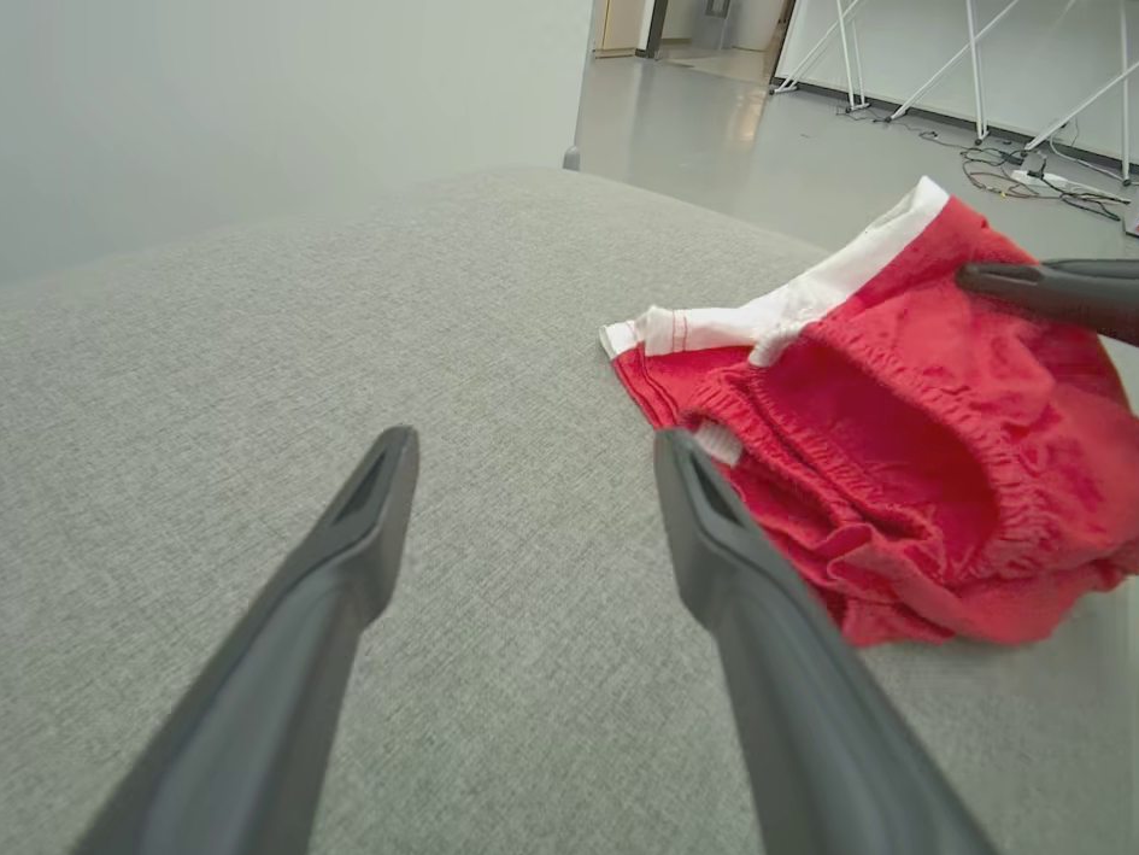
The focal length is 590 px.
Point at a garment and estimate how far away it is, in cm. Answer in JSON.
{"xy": [960, 486], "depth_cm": 17.3}
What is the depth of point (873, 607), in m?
0.17
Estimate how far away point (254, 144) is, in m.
0.62
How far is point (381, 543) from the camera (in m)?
0.08
